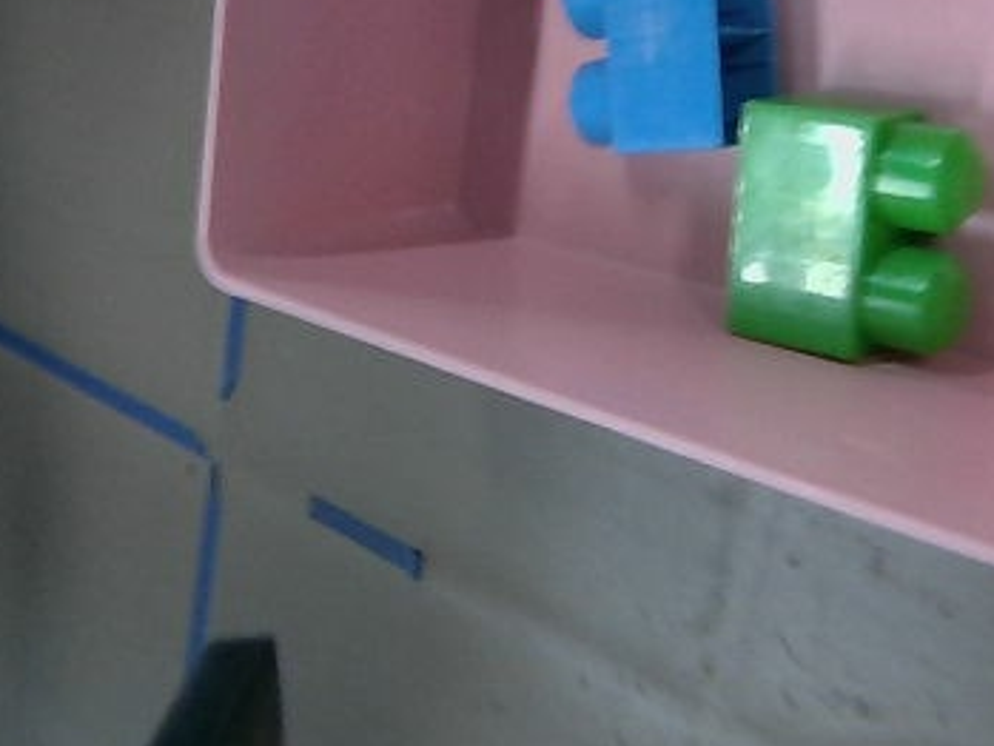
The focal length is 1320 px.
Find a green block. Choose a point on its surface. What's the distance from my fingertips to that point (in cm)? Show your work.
Where the fingertips would meet: pixel (675, 659), depth ≈ 16.0 cm
Green block: pixel (847, 189), depth ≈ 33.1 cm
Ahead = object depth - fingertip depth = 33.1 - 16.0 = 17.1 cm
Right of the fingertips ≈ 5.5 cm
Down from the fingertips ≈ -5.6 cm
Distance = √(ahead² + right² + down²) = √(17.1² + 5.5² + (-5.6)²) = 18.8 cm
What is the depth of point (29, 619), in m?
0.612
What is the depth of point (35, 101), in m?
0.580
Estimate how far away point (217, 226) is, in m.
0.390
